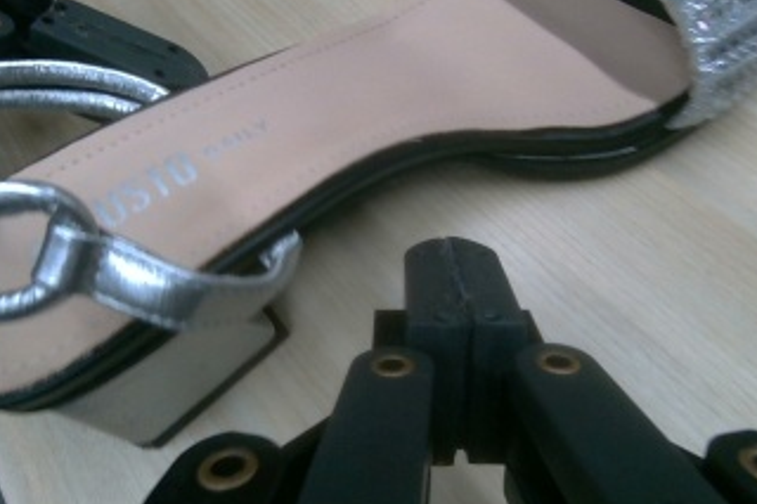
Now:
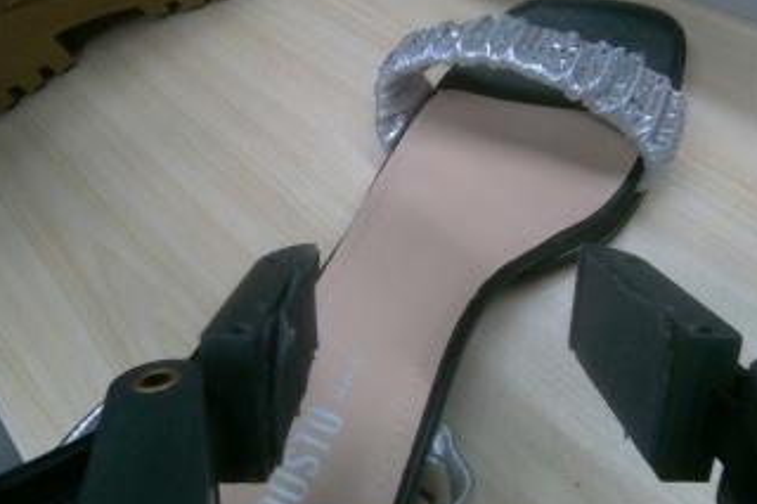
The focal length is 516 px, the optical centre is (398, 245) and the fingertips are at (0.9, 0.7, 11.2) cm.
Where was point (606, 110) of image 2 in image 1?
out of view
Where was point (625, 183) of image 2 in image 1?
[657, 111]
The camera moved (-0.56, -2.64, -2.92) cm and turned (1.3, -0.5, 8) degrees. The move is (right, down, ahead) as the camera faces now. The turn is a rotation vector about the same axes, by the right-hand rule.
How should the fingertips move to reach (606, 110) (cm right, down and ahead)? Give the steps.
Match in image 1: out of view, so can't triangulate
Estimated depth ≈ 15.4 cm
Right of the camera = (x − centre x) × depth ÷ focal length = (606 − 398) × 15.4 ÷ 516 = 6.2 cm
Down from the camera = (y − centre y) × depth ÷ focal length = (110 − 245) × 15.4 ÷ 516 = -4.0 cm
Offset = (right, down, depth) − fingertips = (6.2, -4.0, 15.4) − (0.9, 0.7, 11.2) = (5.3, -4.7, 4.2) cm
Would the fingertips close on that exact spot? no
